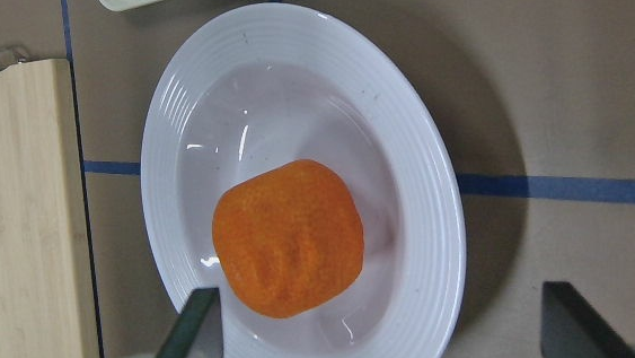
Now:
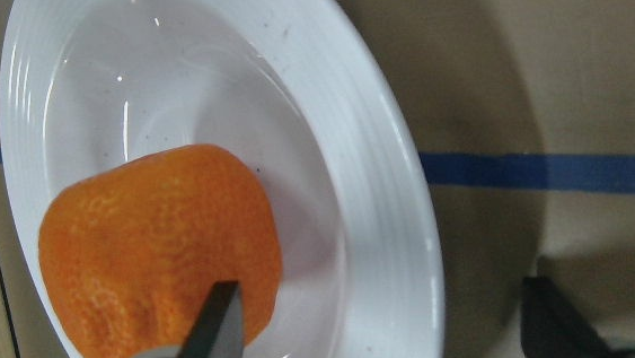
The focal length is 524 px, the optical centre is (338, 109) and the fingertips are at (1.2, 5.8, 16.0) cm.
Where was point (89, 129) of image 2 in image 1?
[210, 149]
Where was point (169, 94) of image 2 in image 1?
[275, 127]
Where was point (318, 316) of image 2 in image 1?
[382, 279]
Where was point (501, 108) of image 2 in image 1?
[501, 148]
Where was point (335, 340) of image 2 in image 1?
[396, 286]
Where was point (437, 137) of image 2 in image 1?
[461, 164]
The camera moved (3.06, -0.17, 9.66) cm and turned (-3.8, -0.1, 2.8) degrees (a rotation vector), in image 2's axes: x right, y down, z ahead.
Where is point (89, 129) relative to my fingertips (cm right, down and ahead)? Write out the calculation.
Match in image 1: (210, 149)
Lens distortion: small
Corrected for the turn = (210, 149) rotated by (3.8, 0.1, -2.8) degrees = (213, 120)
Parallax in x = 213 - 89 = 124 px
Pixels from centre = 213 - 338 = -125 px
Depth = (focal length * move right - pixels from centre * move ahead) / parallax = (524 * 3.06 - (-125) * 9.66) / 124 = (1603.44 - (-1207.5)) / 124 = 2810.94 / 124 = 22.7 cm
Right of the camera = (x - centre x) * depth / focal length = (89 - 338) * 22.7 / 524 = -10.8 cm
Down from the camera = (y - centre y) * depth / focal length = (129 - 109) * 22.7 / 524 = 0.9 cm
From the fingertips = (right, down, depth) - fingertips = (-10.8, 0.9, 22.7) - (1.2, 5.8, 16.0) = (-12.0, -4.9, 6.7) cm
Would the fingertips close on that exact spot? no
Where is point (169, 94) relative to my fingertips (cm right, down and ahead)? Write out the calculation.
Match in image 1: (275, 127)
Lens distortion: small
Corrected for the turn = (275, 127) rotated by (3.8, 0.1, -2.8) degrees = (276, 95)
Parallax in x = 276 - 169 = 107 px
Pixels from centre = 276 - 338 = -62 px
Depth = (focal length * move right - pixels from centre * move ahead) / parallax = (524 * 3.06 - (-62) * 9.66) / 107 = (1603.44 - (-598.92)) / 107 = 2202.36 / 107 = 20.6 cm
Right of the camera = (x - centre x) * depth / focal length = (169 - 338) * 20.6 / 524 = -6.6 cm
Down from the camera = (y - centre y) * depth / focal length = (94 - 109) * 20.6 / 524 = -0.6 cm
From the fingertips = (right, down, depth) - fingertips = (-6.6, -0.6, 20.6) - (1.2, 5.8, 16.0) = (-7.8, -6.4, 4.6) cm
Would the fingertips close on that exact spot? no
